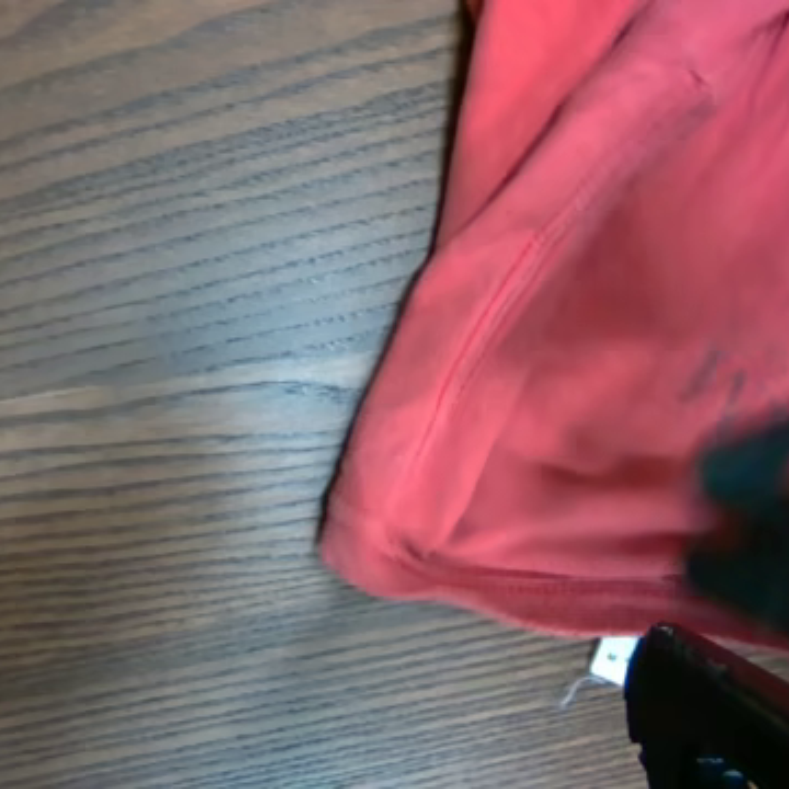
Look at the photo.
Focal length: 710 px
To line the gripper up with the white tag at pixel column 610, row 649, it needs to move 3.8 inches right.
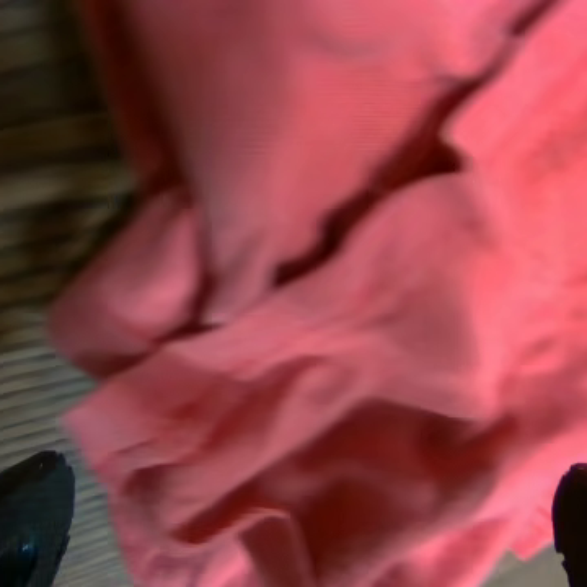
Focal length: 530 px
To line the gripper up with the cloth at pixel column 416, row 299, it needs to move 0.8 inches right.
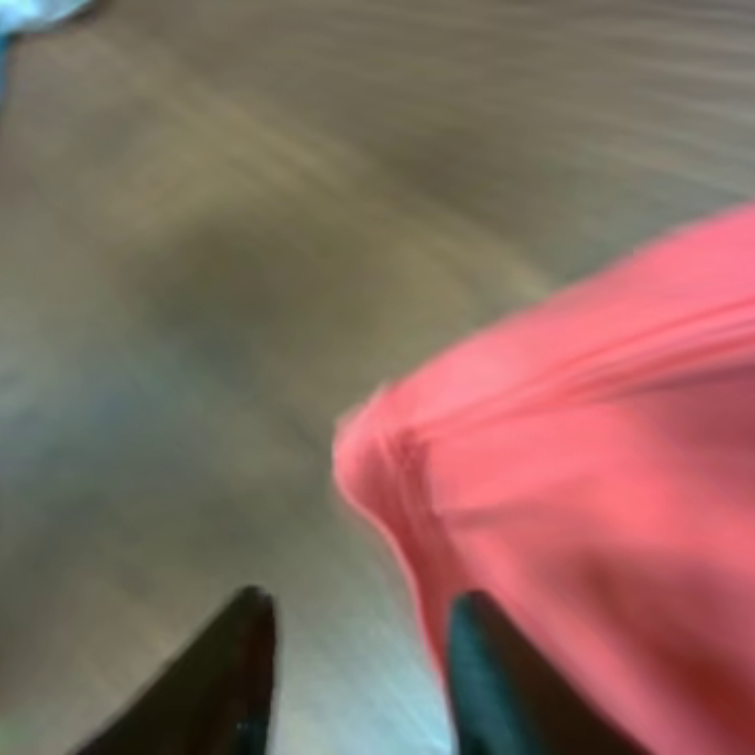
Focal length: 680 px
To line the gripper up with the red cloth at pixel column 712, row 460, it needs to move 2.9 inches right.
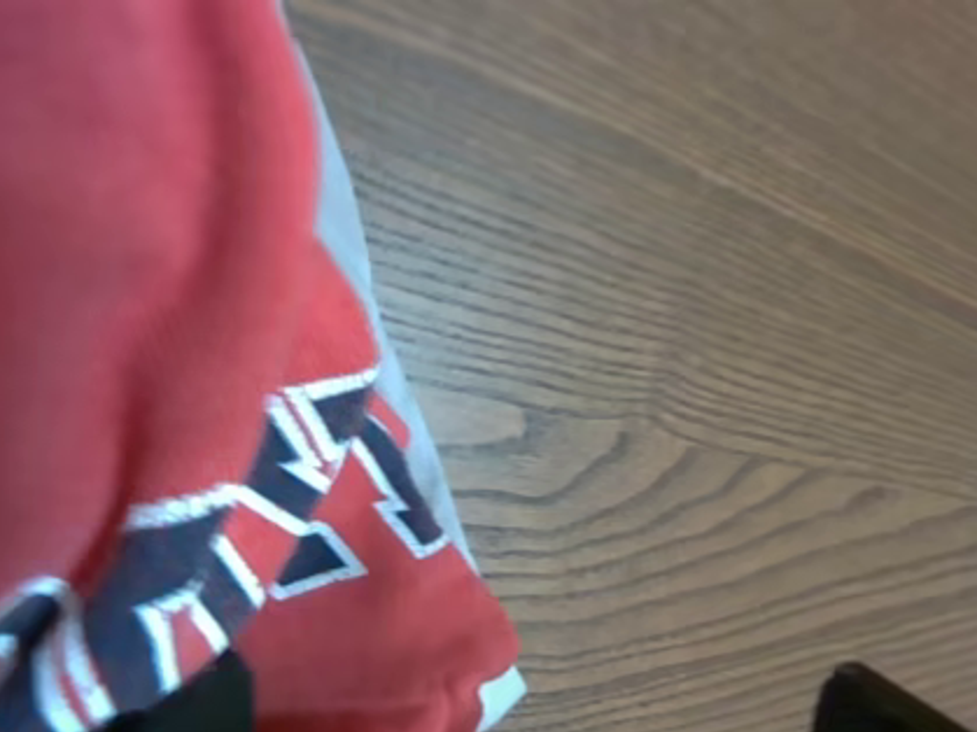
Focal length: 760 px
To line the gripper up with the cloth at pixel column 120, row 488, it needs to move 3.1 inches left.
